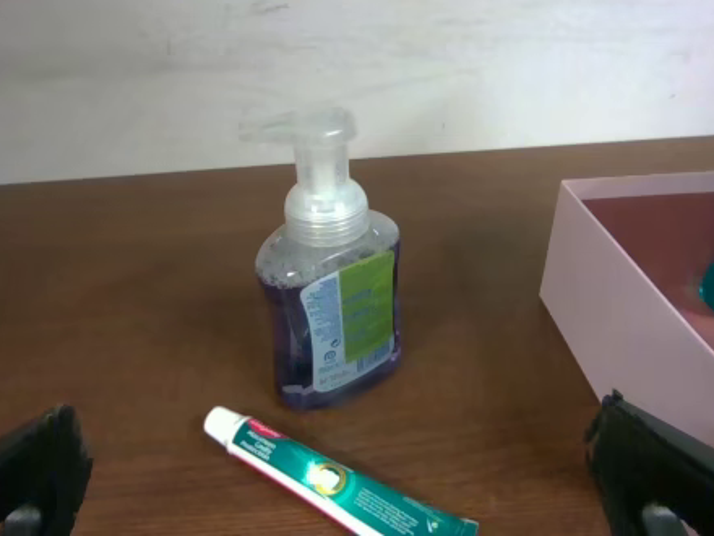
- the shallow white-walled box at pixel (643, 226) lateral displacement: right: 20 cm
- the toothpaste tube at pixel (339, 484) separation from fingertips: 17 cm
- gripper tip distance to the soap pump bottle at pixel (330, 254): 16 cm
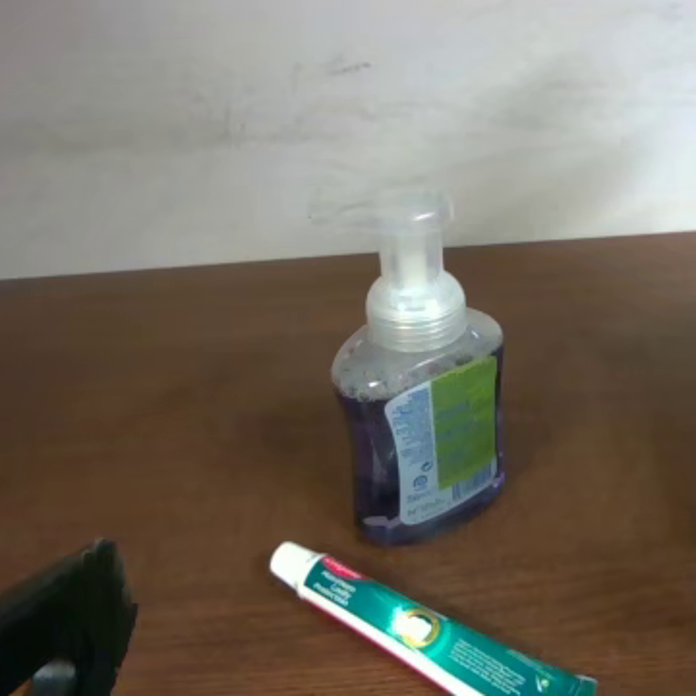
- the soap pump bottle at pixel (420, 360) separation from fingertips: 16 cm
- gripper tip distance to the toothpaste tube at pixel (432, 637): 17 cm
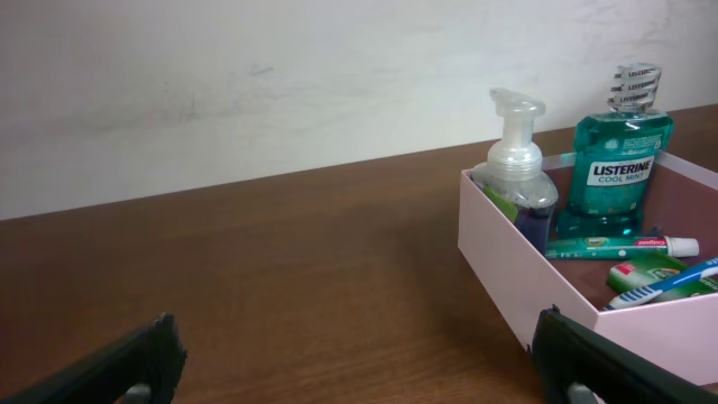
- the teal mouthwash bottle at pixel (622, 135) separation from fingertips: 33 cm
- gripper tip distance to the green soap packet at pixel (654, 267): 32 cm
